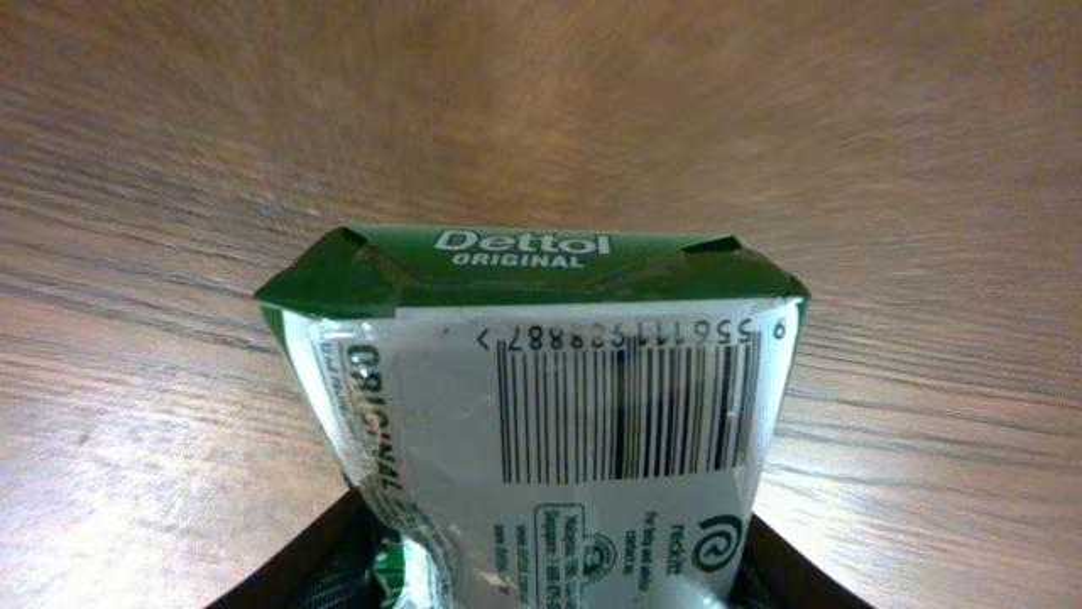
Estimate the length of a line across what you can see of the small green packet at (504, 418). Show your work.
Physical size ~ 5.3 cm
Opposite edges: (315, 414), (773, 426)
Size in the image = sqrt((773 - 315)**2 + (426 - 414)**2) = 458 px
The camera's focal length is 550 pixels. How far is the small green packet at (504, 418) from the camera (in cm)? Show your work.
Depth = focal length * physical size / size in the image = 550 * 5.3 / 458 = 6.4 cm
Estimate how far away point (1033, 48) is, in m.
0.113
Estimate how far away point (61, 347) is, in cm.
12.3
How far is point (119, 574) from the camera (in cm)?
14.0
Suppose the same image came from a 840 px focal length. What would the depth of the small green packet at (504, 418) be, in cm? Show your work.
Depth = focal length * physical size / size in the image = 840 * 5.3 / 458 = 9.7 cm
